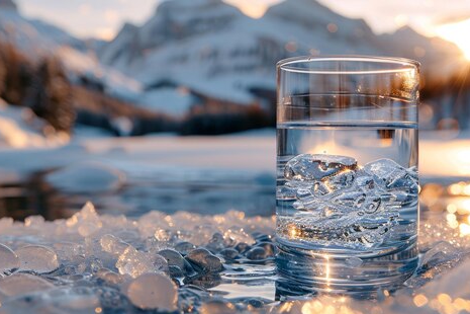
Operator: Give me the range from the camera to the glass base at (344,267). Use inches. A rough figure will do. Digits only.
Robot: 17
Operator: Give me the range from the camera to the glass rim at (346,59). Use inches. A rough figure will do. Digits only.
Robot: 18
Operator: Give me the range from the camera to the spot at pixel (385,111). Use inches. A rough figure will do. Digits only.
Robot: 18
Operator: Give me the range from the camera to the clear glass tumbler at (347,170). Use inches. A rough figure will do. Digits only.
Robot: 18
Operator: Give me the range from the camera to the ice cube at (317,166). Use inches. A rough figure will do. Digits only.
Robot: 18
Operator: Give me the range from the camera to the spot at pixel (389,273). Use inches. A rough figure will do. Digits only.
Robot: 18
